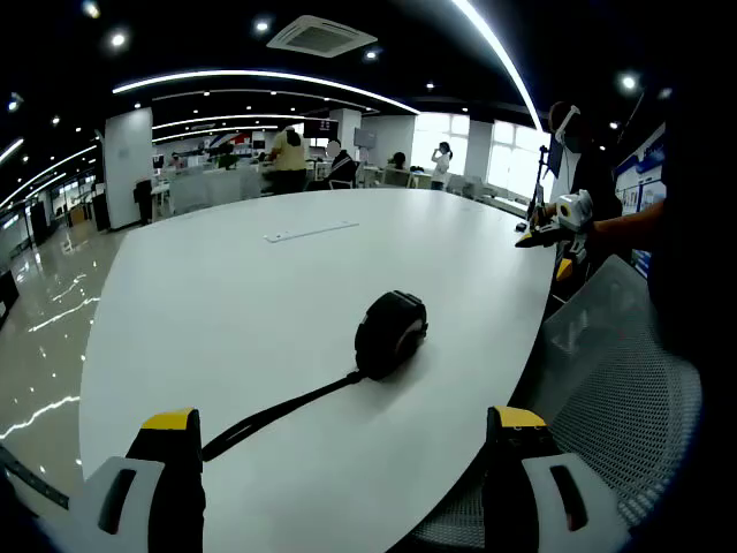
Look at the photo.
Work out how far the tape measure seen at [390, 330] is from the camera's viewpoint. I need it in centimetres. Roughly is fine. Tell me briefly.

Close to 23 cm.

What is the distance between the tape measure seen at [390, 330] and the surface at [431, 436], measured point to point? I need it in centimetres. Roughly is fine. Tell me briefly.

About 11 cm apart.

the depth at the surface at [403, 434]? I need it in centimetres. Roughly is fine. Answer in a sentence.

It's about 20 cm away.

